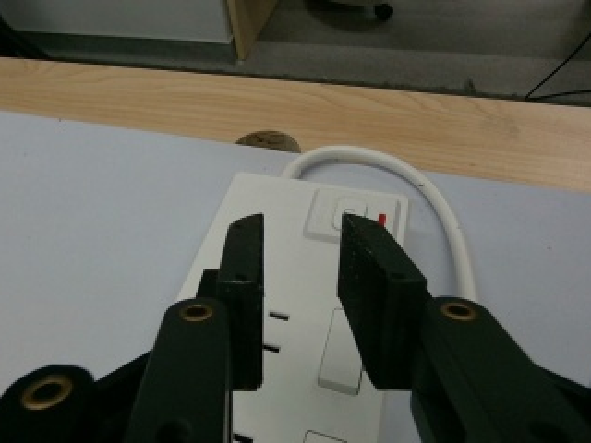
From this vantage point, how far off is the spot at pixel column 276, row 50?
Estimated at 148.6 cm.
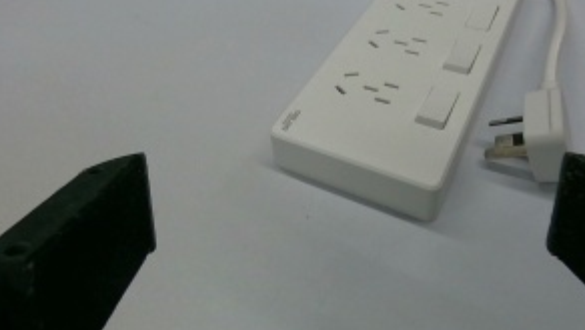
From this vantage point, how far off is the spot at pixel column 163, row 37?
Estimated at 32.7 cm.
